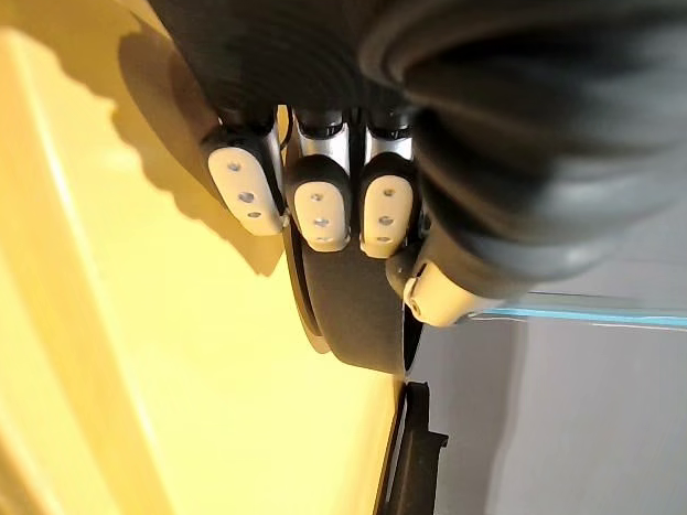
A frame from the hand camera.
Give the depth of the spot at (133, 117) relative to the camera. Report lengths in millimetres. around 81 mm
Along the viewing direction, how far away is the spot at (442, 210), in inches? around 2.5 in
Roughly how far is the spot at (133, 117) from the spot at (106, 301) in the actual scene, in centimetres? around 4.4 cm
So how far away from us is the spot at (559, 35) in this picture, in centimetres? around 4.0 cm
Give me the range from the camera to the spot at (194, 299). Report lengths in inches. around 4.0 in
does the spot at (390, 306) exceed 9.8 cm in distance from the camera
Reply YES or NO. YES
